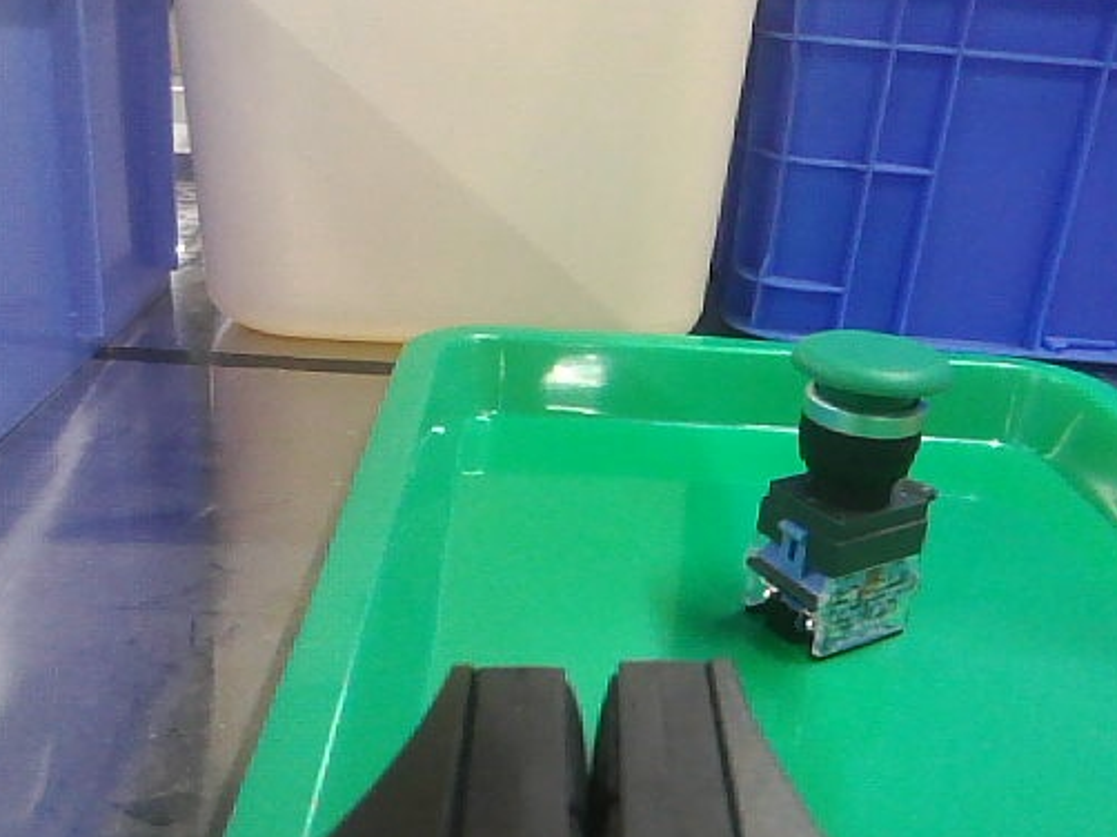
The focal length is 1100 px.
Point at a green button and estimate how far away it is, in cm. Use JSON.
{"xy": [864, 363], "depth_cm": 25.4}
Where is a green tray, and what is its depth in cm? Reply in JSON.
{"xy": [1066, 775], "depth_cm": 24.3}
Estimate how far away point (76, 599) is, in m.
0.282
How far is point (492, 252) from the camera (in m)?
0.456
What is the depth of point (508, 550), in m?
0.318
